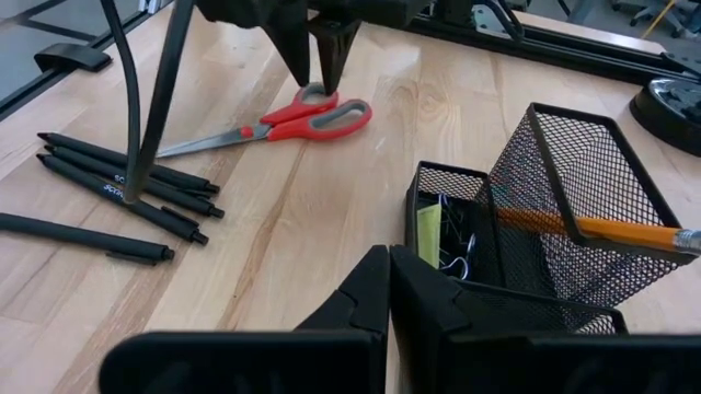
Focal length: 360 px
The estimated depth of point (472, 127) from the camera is 36 centimetres.
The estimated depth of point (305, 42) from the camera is 29 centimetres.
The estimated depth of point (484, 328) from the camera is 6 centimetres.
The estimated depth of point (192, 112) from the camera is 31 centimetres.
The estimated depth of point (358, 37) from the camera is 45 centimetres.
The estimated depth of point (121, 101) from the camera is 31 centimetres.
